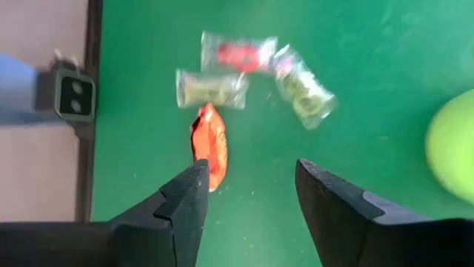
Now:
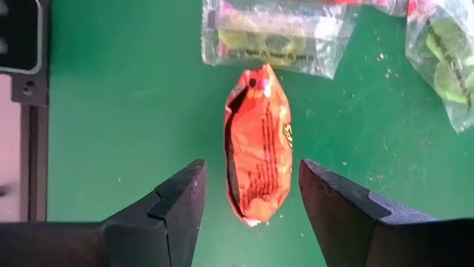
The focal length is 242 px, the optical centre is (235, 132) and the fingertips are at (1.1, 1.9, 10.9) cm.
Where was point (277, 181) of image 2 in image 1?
[218, 163]
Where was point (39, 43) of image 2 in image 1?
[92, 103]
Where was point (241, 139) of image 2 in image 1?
[198, 143]
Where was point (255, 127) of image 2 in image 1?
[204, 136]
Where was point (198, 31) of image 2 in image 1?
[174, 92]
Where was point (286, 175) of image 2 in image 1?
[223, 160]
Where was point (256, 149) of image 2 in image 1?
[206, 148]
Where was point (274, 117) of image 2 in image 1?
[214, 130]
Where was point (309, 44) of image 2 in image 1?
[230, 92]
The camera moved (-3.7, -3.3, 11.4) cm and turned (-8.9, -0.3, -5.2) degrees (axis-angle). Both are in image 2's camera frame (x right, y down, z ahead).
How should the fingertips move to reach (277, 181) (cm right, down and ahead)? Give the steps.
Match in image 1: (218, 163)
Lens distortion: small
With the camera's turn undone = (218, 163) rotated by (8.9, 0.3, 5.2) degrees = (218, 124)
Parallax in x = 218 - 277 = -59 px
Pixels from centre = 218 - 235 = -17 px
Depth = (focal length * move right - pixels from centre * move ahead) / parallax = (242 * (-3.7) - (-17) * 11.4) / (-59) = (-895.4 - (-193.8)) / (-59) = -701.6 / (-59) = 11.9 cm
Right of the camera = (x - centre x) * depth / focal length = (277 - 235) * 11.9 / 242 = 2.1 cm
Down from the camera = (y - centre y) * depth / focal length = (181 - 132) * 11.9 / 242 = 2.4 cm
From the fingertips = (right, down, depth) - fingertips = (2.1, 2.4, 11.9) - (1.1, 1.9, 10.9) = (1.0, 0.5, 1.0) cm
Would the fingertips close on that exact spot? maybe
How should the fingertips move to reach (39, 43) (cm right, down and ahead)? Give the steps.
Match in image 1: (92, 103)
Lens distortion: small
With the camera's turn undone = (92, 103) rotated by (8.9, 0.3, 5.2) degrees = (94, 51)
Parallax in x = 94 - 39 = 55 px
Pixels from centre = 94 - 235 = -141 px
Depth = (focal length * move right - pixels from centre * move ahead) / parallax = (242 * (-3.7) - (-141) * 11.4) / 55 = (-895.4 - (-1607.4)) / 55 = 712 / 55 = 12.9 cm
Right of the camera: about -10.6 cm
Down from the camera: about -4.8 cm
From the fingertips = (right, down, depth) - fingertips = (-10.6, -4.8, 12.9) - (1.1, 1.9, 10.9) = (-11.7, -6.7, 2.0) cm
Would the fingertips close on that exact spot? no
